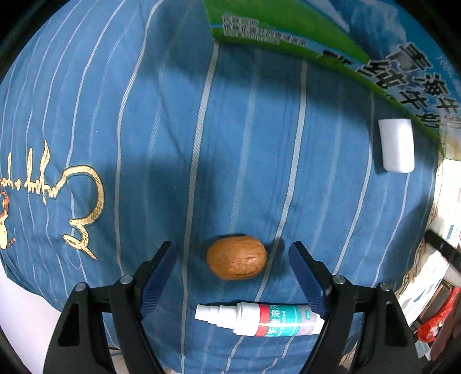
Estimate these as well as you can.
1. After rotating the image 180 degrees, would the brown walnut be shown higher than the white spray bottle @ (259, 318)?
no
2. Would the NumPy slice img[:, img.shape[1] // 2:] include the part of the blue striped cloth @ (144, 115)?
no
